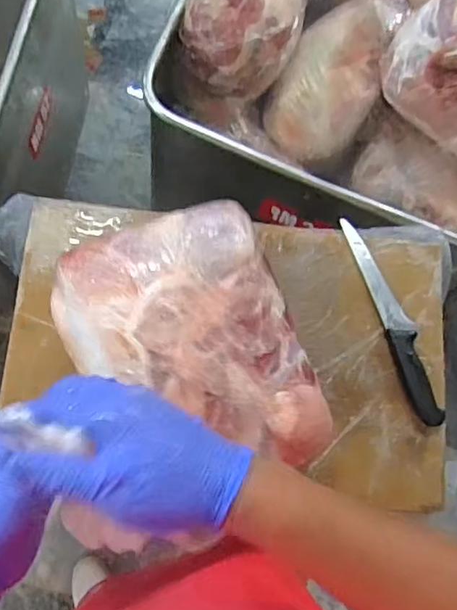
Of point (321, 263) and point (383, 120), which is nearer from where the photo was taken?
point (321, 263)

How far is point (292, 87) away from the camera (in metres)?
1.116

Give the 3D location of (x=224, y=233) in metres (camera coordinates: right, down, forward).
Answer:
(-0.006, -0.071, 0.619)

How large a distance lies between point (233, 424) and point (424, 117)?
2.273 feet

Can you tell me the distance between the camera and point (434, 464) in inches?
28.89

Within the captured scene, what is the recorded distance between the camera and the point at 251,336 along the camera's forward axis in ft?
1.909

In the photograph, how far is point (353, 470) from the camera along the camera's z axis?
72.4 cm

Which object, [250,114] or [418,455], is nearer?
[418,455]

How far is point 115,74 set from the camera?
67.05 inches

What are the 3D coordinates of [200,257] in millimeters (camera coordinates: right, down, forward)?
(-31, -47, 601)

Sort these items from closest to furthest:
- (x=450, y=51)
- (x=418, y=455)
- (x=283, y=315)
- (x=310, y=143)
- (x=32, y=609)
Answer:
1. (x=283, y=315)
2. (x=418, y=455)
3. (x=450, y=51)
4. (x=310, y=143)
5. (x=32, y=609)

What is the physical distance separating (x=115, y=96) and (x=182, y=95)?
68.3cm

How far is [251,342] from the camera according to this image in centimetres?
57.9

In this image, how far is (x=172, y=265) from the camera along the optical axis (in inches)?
23.45

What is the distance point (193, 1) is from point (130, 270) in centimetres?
57.6

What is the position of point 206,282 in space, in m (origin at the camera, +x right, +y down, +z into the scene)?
(-0.023, -0.021, 0.594)

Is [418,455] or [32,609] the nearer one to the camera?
[418,455]

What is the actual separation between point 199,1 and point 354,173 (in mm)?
370

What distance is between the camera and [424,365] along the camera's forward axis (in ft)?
2.531

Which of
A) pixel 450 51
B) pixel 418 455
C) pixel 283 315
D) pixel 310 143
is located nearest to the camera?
pixel 283 315

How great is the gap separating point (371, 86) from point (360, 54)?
0.212ft

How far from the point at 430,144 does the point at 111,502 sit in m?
0.923

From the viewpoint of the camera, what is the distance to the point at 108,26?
5.706 ft
